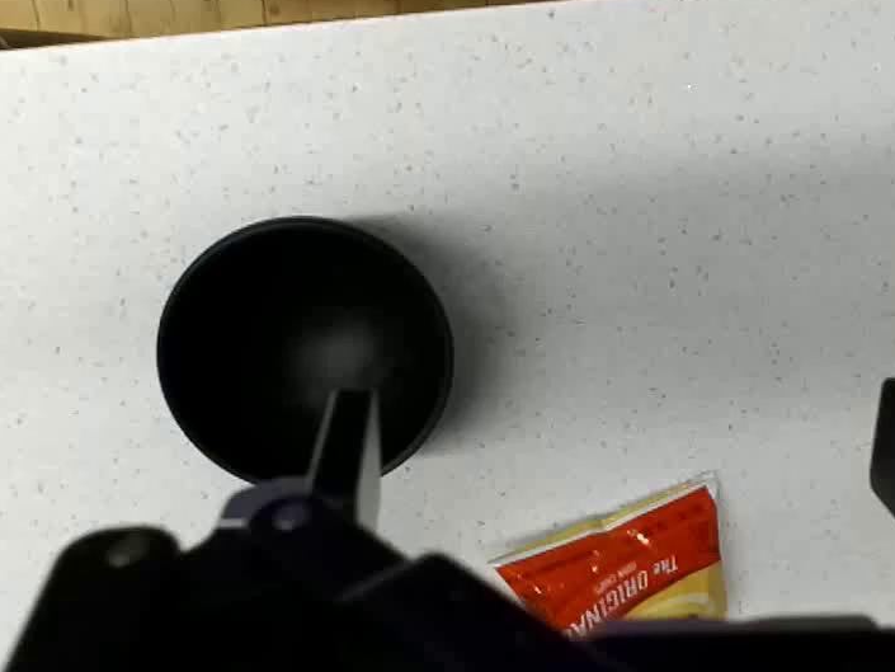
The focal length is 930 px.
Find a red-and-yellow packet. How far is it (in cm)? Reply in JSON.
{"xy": [629, 555], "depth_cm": 45.7}
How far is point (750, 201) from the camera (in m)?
0.434
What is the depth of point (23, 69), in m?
0.399
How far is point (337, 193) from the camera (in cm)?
42.3
